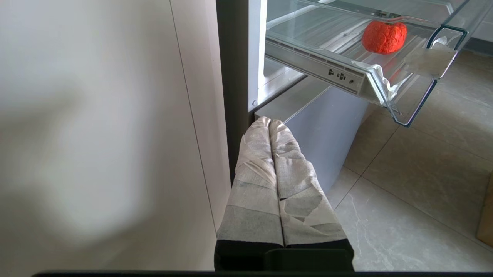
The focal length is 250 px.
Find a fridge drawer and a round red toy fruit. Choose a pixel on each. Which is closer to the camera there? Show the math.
Fridge drawer: pixel (314, 35), depth ≈ 53.2 cm
Round red toy fruit: pixel (384, 35), depth ≈ 45.2 cm
Comparison: 45.2 < 53.2
Closer to the camera: round red toy fruit
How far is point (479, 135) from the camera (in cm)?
149.5
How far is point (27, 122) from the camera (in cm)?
21.3
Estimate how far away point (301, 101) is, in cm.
46.8
